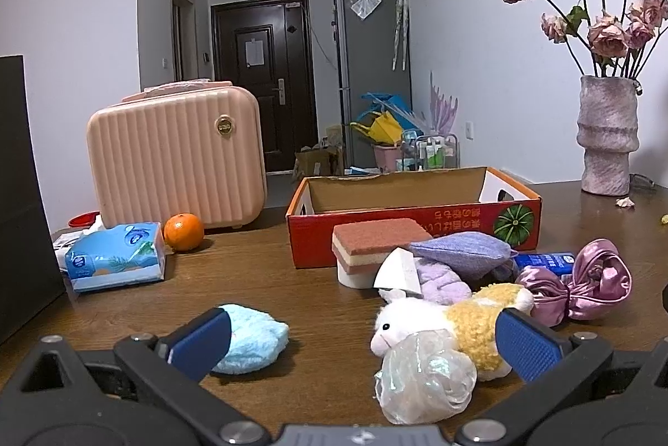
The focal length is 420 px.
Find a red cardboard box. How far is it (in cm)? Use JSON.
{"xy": [445, 210], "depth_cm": 49.7}
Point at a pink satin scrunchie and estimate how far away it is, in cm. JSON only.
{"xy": [599, 282], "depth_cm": 33.9}
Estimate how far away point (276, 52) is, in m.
4.548
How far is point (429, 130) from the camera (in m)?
2.693
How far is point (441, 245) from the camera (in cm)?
38.6
